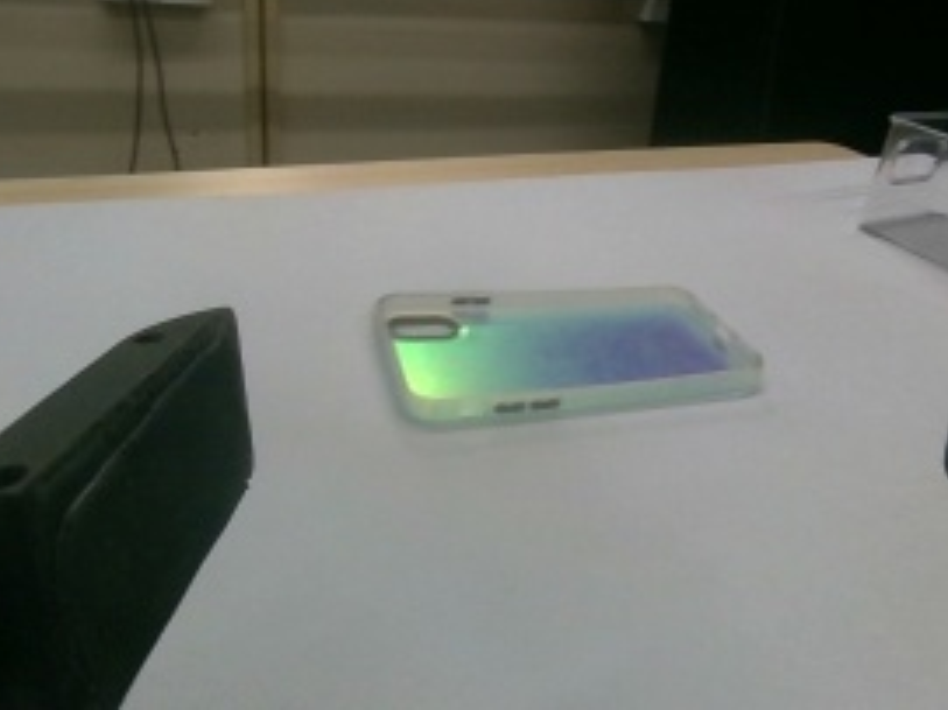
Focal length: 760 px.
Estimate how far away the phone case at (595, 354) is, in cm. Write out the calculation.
Physical size ≈ 15.5 cm
Opposite edges: (383, 361), (754, 349)
Size in the image = √((754 − 383)² + (361 − 349)²) = 371 px
Distance from the camera = focal length × physical size / size in the image = 760 × 15.5 / 371 = 31.8 cm
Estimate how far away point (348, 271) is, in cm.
34.6
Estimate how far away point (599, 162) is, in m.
0.606
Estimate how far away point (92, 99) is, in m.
1.290
